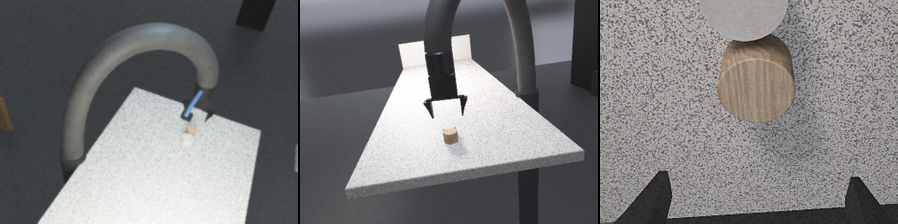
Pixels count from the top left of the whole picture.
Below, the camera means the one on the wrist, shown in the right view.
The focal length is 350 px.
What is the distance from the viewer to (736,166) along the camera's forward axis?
263 millimetres

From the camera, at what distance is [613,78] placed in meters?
0.217

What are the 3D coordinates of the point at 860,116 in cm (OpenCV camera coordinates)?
(7.4, 0.3, 22.9)

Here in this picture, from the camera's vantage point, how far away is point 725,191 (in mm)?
281

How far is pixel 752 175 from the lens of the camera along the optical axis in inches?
10.57

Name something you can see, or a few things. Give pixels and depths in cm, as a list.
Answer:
- cylinder (756, 79): 17.6 cm

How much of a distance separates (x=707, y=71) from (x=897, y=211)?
1.748 meters

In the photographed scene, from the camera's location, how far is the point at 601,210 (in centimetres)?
30.3

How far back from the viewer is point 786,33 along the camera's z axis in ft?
0.635

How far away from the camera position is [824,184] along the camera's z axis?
272mm

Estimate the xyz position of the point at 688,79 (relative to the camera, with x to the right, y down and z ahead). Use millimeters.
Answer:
(-37, -20, 215)

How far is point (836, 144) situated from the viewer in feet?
0.803
